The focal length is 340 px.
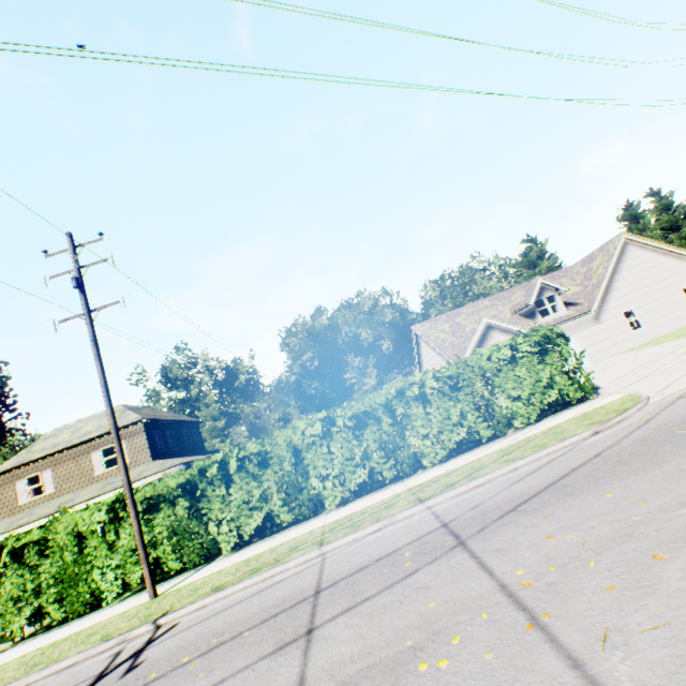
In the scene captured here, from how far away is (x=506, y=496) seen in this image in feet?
23.3

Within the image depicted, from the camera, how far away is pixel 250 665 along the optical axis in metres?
4.81

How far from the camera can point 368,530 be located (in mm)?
8203

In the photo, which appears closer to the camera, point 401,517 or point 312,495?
point 401,517

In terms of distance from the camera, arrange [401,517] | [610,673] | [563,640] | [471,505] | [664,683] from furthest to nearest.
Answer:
[401,517]
[471,505]
[563,640]
[610,673]
[664,683]

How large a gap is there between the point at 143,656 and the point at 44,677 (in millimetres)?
3056

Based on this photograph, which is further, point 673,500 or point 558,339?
point 558,339

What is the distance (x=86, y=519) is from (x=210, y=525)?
4.17 meters

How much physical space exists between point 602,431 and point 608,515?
4.79 m

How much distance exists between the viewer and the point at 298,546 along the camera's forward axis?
899cm

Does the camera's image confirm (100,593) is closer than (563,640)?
No

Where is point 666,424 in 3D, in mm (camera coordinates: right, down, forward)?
(7070, 1794, 7504)

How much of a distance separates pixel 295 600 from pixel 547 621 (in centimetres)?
442

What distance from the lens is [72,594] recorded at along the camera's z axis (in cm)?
1078

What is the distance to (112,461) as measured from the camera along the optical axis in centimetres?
2580

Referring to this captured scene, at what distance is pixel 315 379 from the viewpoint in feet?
210

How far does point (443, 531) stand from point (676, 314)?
2834cm

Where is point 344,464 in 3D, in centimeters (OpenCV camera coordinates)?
(5, 411, 1158)

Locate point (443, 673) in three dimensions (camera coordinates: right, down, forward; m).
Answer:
(0.99, 3.26, 3.38)

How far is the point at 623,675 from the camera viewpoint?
268 centimetres

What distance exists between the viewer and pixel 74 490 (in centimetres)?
2298

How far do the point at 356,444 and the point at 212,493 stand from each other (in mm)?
5099

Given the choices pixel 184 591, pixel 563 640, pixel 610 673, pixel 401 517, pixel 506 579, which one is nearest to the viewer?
pixel 610 673
